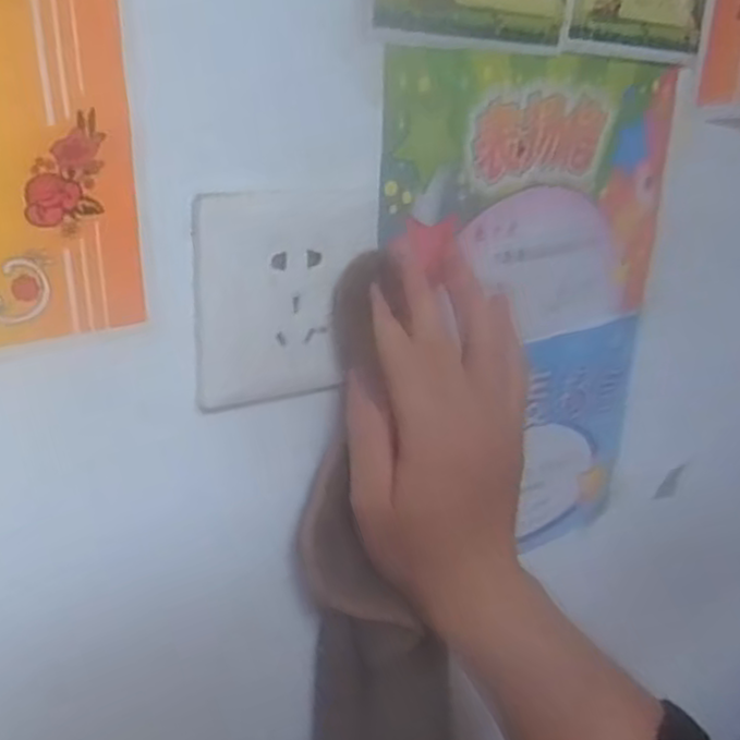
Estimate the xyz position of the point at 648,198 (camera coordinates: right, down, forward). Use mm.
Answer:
(161, -99, 469)

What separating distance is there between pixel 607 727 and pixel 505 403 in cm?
14.8

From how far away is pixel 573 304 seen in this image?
1.515ft

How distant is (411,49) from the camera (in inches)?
13.30

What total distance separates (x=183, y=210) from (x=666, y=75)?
29.7 centimetres

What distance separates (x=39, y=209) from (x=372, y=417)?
157 mm

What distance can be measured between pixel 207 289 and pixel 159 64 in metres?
0.083

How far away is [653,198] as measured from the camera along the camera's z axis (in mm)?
472

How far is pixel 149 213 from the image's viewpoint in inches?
11.49

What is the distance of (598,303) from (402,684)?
0.802 feet

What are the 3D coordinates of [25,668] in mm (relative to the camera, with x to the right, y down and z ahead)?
(-155, 134, 345)

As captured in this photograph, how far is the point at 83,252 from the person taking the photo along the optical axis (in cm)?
28.1

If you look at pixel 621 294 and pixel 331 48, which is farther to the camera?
pixel 621 294

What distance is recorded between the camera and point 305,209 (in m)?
0.323

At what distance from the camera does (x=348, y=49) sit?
32.2 cm

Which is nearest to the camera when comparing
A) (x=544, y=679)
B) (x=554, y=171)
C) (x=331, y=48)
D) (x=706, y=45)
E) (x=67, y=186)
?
(x=67, y=186)

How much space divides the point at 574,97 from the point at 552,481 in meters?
0.218

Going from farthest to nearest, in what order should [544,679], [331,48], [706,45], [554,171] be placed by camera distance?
[706,45] → [554,171] → [544,679] → [331,48]

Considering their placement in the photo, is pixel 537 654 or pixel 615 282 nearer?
pixel 537 654

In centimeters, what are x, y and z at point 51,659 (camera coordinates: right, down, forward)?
(-14.6, 13.3, 35.2)

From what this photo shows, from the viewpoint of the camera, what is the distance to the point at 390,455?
34.3 cm

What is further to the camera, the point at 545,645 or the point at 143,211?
the point at 545,645

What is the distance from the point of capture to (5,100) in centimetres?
25.2
